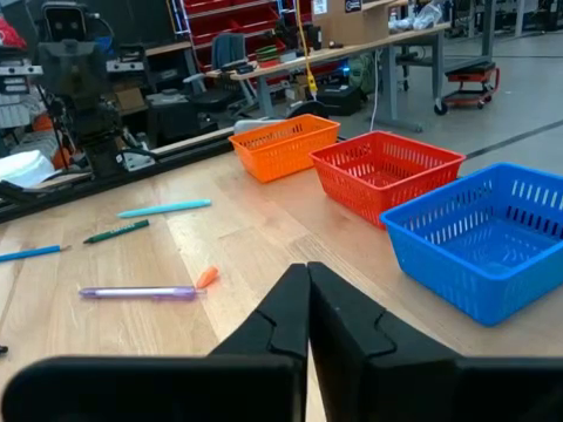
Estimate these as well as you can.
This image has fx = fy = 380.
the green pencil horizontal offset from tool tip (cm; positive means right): -19
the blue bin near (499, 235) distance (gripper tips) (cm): 32
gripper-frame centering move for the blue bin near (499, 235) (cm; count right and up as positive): 20, -9
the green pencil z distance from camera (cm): 52
